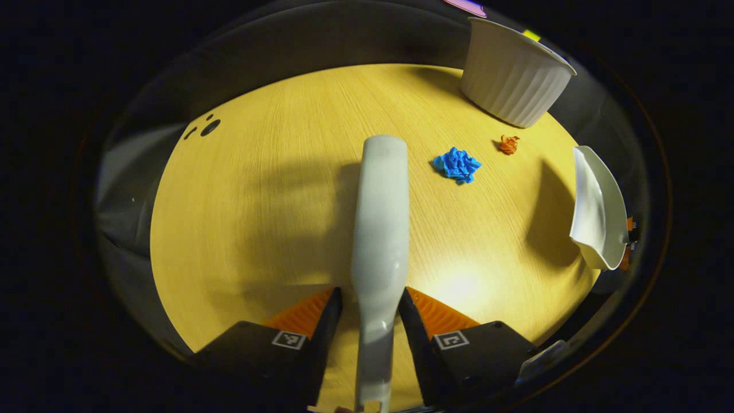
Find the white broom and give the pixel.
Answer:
(379, 189)

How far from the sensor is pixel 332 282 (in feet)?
0.478

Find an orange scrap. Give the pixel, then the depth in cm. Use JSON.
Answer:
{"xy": [508, 144], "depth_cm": 18.4}

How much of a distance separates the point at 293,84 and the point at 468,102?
12.16 inches

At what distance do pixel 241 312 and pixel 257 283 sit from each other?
0.052 metres

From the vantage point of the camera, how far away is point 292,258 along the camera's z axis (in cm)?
15.0

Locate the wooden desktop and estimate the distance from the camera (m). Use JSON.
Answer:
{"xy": [275, 189], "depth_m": 0.168}

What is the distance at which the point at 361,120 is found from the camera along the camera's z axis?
196 millimetres

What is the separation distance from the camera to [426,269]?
5.95 inches

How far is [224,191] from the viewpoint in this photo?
167mm

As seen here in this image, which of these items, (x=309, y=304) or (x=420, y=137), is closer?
(x=309, y=304)

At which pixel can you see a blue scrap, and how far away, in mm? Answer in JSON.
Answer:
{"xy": [457, 164], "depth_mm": 170}

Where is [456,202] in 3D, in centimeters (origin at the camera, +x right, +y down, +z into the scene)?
(9.1, -1.0, 17.1)

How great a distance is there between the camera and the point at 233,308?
13.0cm

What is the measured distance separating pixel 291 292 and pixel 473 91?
0.420 m

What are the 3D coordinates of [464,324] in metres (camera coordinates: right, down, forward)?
(0.054, 0.072, 0.072)

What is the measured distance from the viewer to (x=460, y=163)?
0.167 meters

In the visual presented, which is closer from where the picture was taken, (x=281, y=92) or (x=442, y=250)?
(x=442, y=250)

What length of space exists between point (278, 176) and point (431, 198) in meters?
0.158

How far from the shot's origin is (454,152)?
16.6 cm

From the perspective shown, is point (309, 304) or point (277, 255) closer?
point (309, 304)
